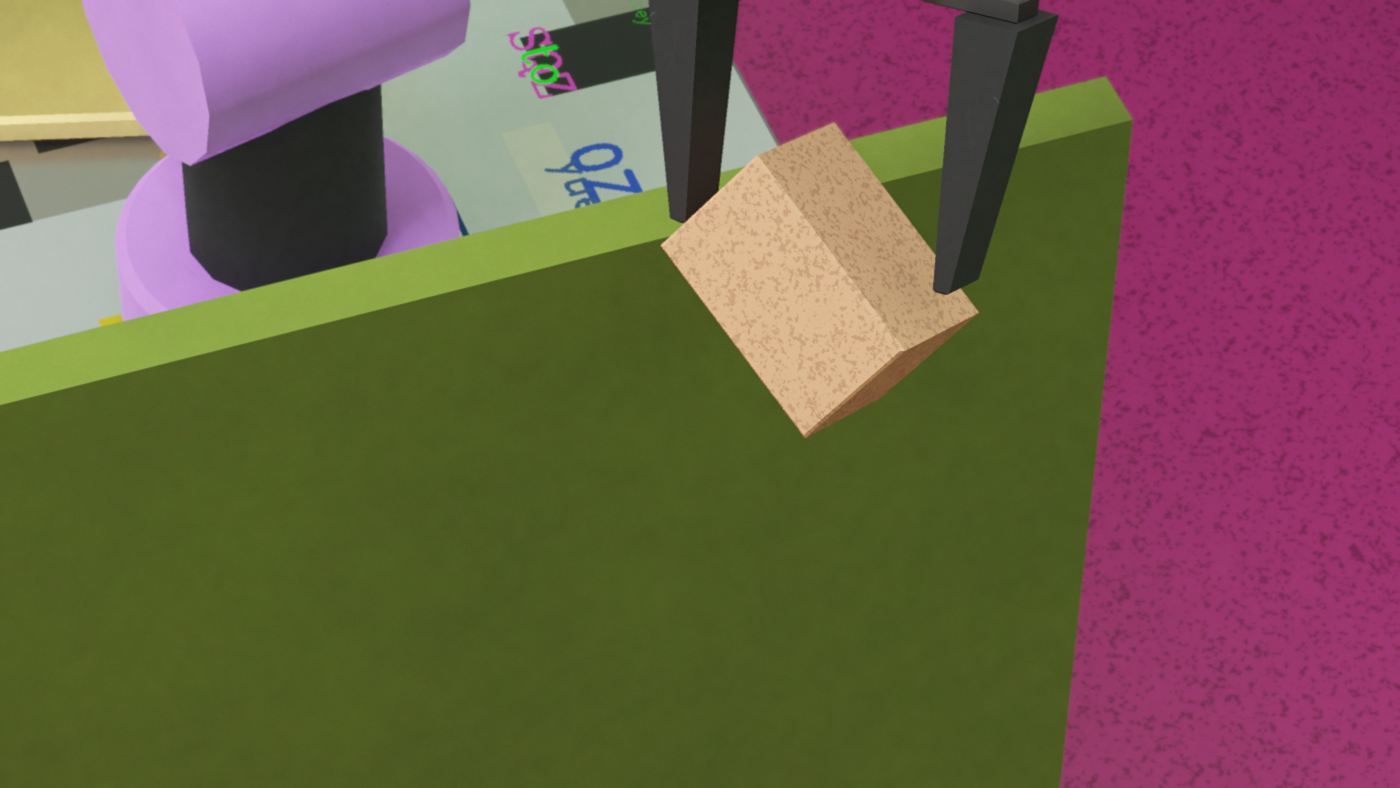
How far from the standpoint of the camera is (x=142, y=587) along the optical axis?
1.446m

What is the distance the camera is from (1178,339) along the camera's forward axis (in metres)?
2.788

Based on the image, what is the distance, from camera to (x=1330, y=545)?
268.2 cm

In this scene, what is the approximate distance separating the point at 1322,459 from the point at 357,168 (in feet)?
3.867

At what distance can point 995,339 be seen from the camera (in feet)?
4.943

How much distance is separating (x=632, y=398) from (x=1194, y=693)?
1.187 m

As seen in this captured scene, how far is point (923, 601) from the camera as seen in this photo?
1586 millimetres

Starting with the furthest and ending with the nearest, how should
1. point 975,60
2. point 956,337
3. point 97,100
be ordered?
point 97,100
point 956,337
point 975,60

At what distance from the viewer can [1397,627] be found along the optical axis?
2642 millimetres

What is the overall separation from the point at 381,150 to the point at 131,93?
0.090 metres

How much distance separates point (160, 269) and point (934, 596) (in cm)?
29.8

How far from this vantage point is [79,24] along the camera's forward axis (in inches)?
70.87

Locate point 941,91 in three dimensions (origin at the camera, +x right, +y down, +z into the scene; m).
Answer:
(0.144, -0.181, 2.926)

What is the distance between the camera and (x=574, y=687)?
1.553 meters

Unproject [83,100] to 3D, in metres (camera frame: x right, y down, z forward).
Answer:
(-0.223, -0.106, 1.772)

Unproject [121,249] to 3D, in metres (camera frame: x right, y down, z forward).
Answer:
(-0.200, -0.050, 1.691)

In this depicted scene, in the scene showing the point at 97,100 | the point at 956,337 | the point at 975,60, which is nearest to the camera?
the point at 975,60

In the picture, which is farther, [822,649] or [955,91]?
[822,649]

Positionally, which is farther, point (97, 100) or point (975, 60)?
point (97, 100)

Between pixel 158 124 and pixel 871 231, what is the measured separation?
36.6 cm

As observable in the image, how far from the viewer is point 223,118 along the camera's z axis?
1575mm

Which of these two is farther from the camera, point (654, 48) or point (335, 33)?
point (335, 33)

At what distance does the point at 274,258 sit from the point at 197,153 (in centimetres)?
7.6
